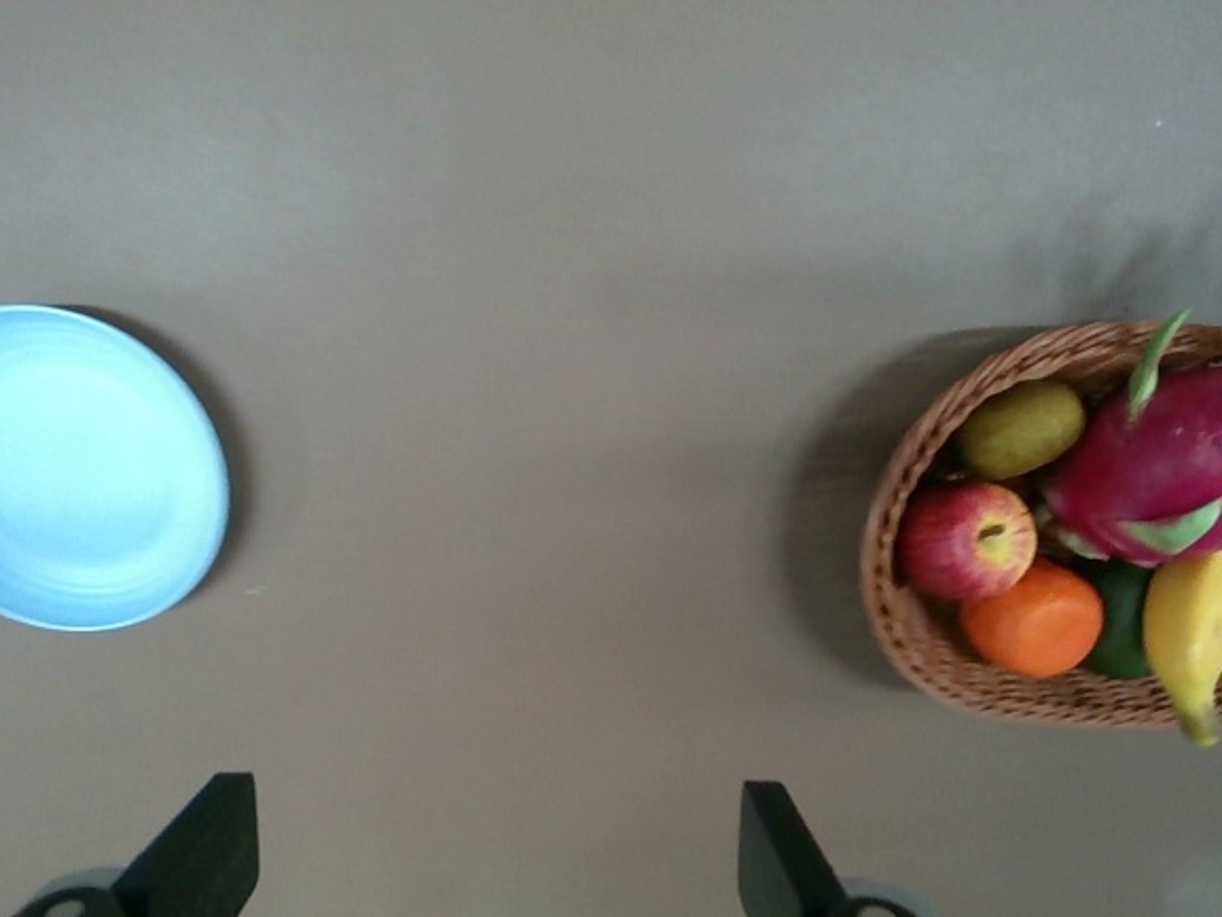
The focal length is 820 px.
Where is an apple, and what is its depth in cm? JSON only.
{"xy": [964, 534], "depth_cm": 45.1}
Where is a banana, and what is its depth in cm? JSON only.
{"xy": [1182, 613], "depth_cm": 44.8}
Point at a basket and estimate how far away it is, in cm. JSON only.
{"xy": [1091, 358], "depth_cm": 44.3}
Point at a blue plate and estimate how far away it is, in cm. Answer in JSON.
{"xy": [47, 460], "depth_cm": 49.9}
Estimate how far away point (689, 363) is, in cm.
49.5
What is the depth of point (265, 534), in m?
0.523
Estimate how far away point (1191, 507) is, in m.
0.407
